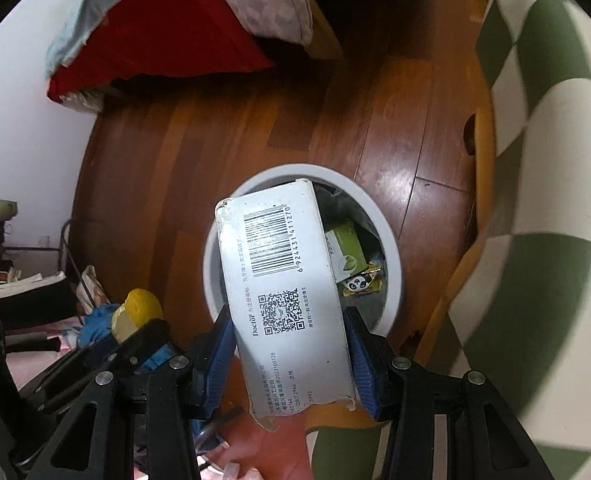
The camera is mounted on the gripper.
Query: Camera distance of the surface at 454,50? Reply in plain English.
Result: 41.8 centimeters or so.
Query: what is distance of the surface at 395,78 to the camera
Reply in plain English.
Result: The camera is 49.0 centimeters from the surface at 395,78.
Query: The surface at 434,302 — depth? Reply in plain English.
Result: Approximately 44.8 centimeters.
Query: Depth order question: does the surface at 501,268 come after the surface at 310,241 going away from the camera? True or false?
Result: true
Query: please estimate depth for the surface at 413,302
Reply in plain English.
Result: Estimated at 46.6 centimeters.
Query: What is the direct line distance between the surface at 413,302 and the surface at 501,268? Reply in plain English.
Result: Just about 37.3 centimeters.
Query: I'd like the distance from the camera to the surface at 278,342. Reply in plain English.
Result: Around 9.7 centimeters.
